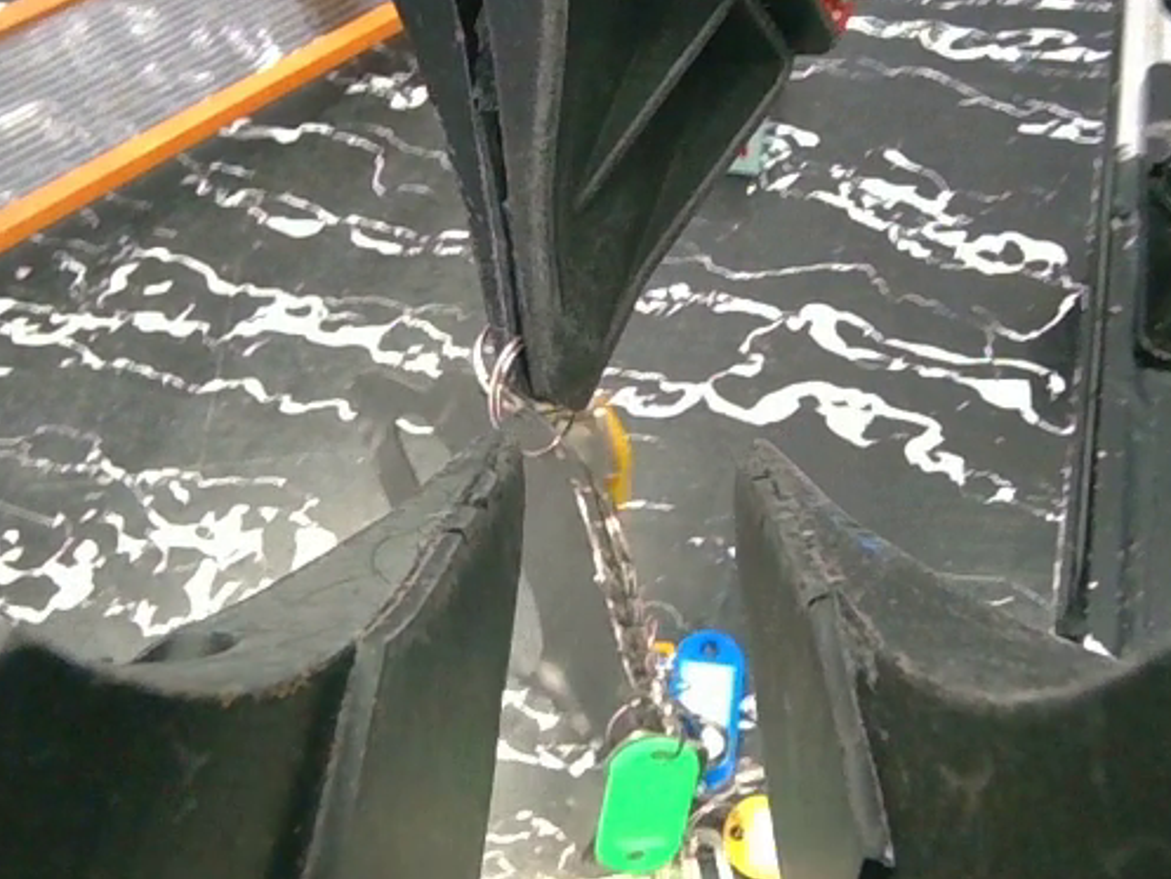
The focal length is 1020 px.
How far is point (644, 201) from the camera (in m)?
0.191
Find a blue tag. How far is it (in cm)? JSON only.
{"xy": [712, 677], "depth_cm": 31.2}
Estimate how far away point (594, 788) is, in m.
0.296
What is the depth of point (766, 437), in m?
0.375
